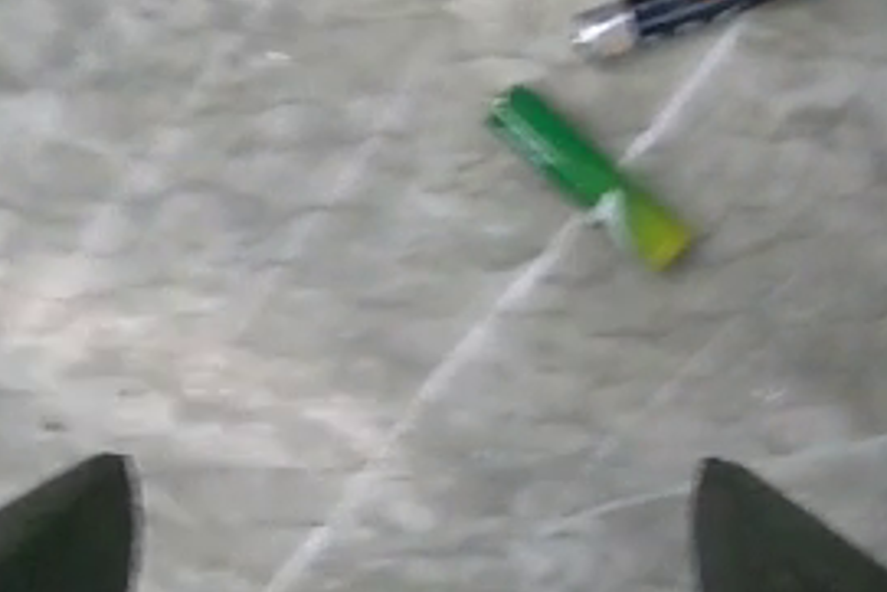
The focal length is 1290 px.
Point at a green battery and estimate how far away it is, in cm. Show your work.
Position in the image: (528, 122)
Edge pixels: (500, 99), (679, 257)
Size in pixels = √((679 − 500)² + (257 − 99)²) = 239 px
True size ≈ 4.4 cm
Depth = focal length × true size ÷ size in pixels = 1290 × 4.4 ÷ 239 = 23.7 cm
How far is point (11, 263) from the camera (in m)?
0.272
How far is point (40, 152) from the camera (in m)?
0.267
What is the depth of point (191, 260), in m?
0.264
